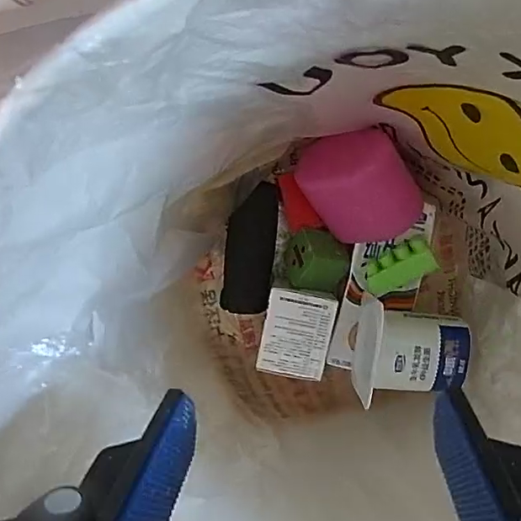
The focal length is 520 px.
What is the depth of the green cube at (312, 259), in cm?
32.6
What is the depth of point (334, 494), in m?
0.250
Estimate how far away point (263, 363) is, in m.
0.313
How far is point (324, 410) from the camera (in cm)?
31.3
